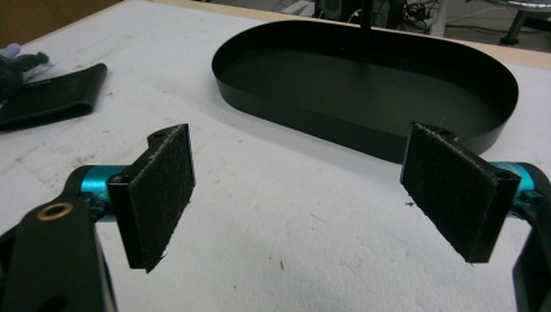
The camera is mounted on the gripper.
Check which of pixel column 63, row 211 and the wallet at pixel column 52, row 95 is farther from the camera.
the wallet at pixel column 52, row 95
Would you say pixel column 148, row 220 is behind pixel column 465, row 129, depth-wise, from the camera's view?
no
i need the depth for pixel column 380, row 141
around 22.0 cm
What's the range from the camera to pixel column 53, row 117?
around 33.1 cm
